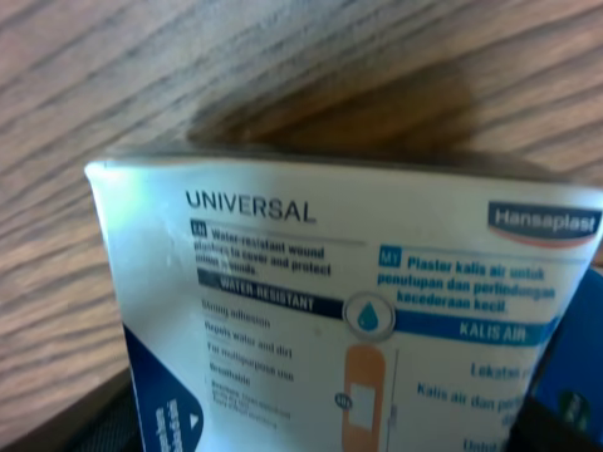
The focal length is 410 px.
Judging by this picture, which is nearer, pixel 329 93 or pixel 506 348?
pixel 506 348

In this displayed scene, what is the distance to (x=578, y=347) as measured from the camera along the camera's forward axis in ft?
0.34

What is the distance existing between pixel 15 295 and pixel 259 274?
3.90 inches

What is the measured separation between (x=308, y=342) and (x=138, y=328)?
0.101 feet

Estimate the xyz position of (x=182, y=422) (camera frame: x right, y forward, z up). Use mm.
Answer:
(-22, 76, -37)

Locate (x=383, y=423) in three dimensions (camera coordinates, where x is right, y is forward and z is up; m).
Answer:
(0.013, 0.064, -0.031)

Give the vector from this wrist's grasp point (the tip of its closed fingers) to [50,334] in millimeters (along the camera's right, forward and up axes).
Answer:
(-78, 30, 1)

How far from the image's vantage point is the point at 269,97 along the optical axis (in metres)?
0.10

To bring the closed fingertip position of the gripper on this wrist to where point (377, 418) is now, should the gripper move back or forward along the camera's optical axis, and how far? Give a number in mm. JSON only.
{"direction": "back", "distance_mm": 31}

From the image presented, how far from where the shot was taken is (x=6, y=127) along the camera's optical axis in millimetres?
103

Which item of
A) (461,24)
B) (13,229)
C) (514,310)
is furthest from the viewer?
(13,229)

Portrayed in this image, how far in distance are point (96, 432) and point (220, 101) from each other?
7.3 cm

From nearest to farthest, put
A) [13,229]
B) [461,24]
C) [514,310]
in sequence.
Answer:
[514,310]
[461,24]
[13,229]

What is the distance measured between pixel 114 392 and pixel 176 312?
2.0 centimetres

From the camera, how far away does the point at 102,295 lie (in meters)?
0.12

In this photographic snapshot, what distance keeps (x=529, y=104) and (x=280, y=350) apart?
0.08m

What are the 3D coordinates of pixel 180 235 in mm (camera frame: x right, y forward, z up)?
(-19, 63, -1)

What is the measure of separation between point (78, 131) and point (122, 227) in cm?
5.2

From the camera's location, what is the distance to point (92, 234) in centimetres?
11.2

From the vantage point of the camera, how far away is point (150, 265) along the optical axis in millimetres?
67

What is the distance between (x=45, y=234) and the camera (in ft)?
0.37

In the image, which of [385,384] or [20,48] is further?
[20,48]

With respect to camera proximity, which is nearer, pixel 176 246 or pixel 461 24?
pixel 176 246

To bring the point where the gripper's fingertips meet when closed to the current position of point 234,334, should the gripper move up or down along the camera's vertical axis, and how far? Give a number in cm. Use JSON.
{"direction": "up", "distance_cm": 1.7}

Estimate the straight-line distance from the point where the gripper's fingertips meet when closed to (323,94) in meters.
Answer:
0.07

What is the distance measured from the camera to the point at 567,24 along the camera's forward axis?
0.09 meters

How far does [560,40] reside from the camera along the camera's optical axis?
9.1cm
